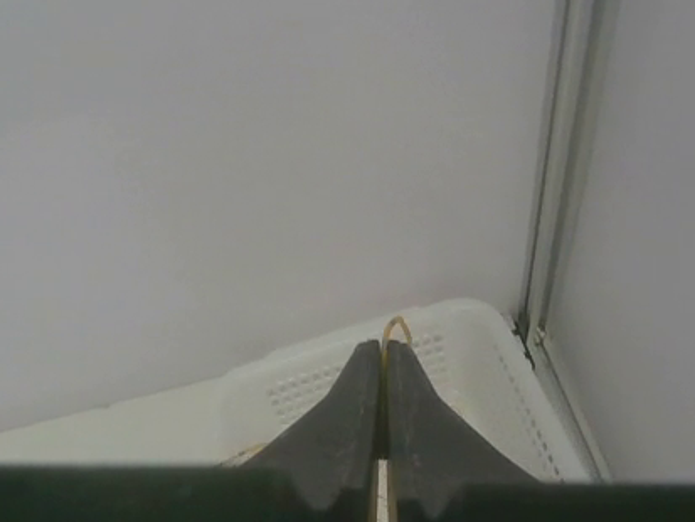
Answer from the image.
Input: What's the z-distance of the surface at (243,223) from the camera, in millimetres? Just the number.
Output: 532
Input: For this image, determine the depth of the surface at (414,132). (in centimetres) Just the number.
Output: 49.3
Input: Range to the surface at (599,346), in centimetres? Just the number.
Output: 56.3
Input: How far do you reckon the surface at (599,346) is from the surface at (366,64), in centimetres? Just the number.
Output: 31.7
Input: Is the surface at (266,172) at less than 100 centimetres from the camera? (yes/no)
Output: yes
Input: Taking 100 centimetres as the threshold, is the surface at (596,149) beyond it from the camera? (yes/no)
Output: no
